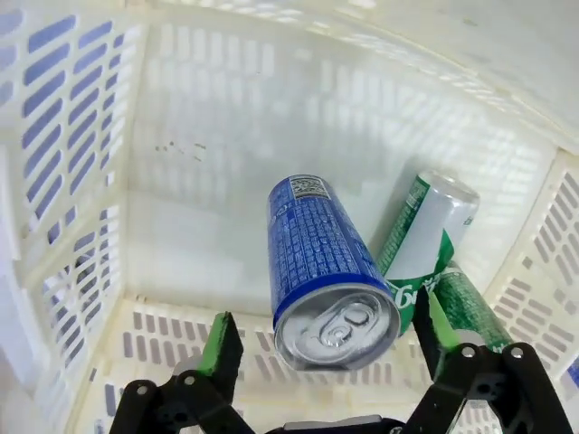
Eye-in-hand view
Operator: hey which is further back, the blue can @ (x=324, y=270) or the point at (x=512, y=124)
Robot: point at (x=512, y=124)
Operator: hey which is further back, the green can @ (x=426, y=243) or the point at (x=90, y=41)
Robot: green can @ (x=426, y=243)
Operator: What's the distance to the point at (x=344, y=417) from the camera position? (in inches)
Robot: 8.4
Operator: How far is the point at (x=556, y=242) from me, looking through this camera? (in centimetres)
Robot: 23.2
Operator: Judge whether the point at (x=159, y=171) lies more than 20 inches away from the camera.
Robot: No
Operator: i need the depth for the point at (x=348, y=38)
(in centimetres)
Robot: 16.6
